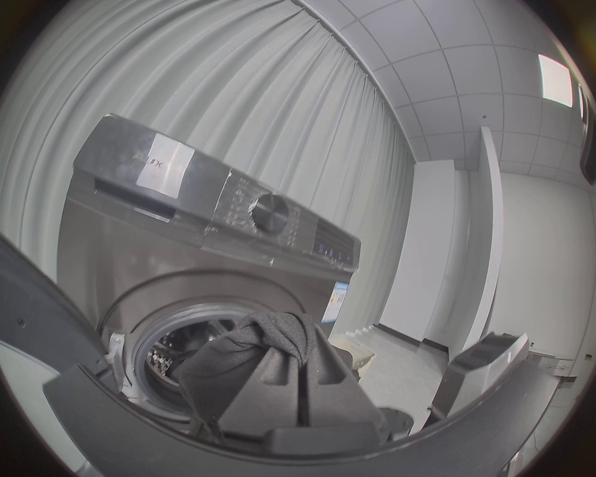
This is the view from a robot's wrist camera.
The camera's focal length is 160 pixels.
> Which sits closer to the camera, the surface at x=327, y=110 or the surface at x=414, y=178, in this frame?
1) the surface at x=327, y=110
2) the surface at x=414, y=178
1
> Is the surface at x=337, y=341 nearer to the camera than the surface at x=233, y=180, or the other way round?
1) the surface at x=233, y=180
2) the surface at x=337, y=341
1
> From where the camera stands, is the surface at x=211, y=200 or the surface at x=335, y=159 closer?
1) the surface at x=335, y=159
2) the surface at x=211, y=200
2
